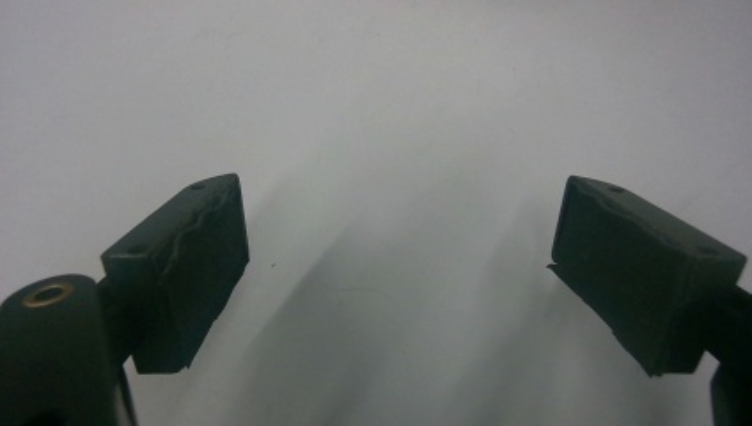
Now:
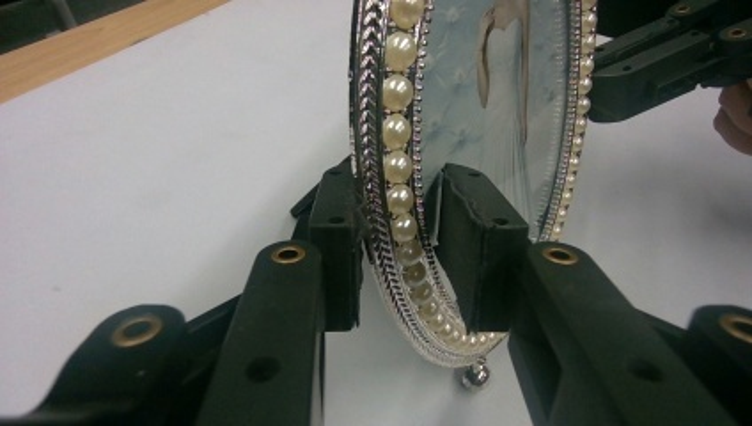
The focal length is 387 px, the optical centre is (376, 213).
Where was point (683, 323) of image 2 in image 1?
out of view
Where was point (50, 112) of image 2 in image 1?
out of view
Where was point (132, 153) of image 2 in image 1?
out of view
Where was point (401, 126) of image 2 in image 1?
out of view
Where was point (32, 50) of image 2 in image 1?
out of view
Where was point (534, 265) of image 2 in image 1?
on the gripper
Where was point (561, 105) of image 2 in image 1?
out of view
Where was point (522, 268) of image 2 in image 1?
on the gripper
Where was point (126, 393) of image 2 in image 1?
on the gripper
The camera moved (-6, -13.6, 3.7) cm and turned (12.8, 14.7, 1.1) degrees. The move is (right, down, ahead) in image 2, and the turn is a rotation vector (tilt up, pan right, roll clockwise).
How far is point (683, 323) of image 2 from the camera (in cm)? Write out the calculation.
Match in image 1: out of view, so can't triangulate
Depth ≈ 19.0 cm
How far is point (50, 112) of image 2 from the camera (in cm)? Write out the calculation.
Match in image 1: out of view, so can't triangulate
Depth ≈ 24.5 cm
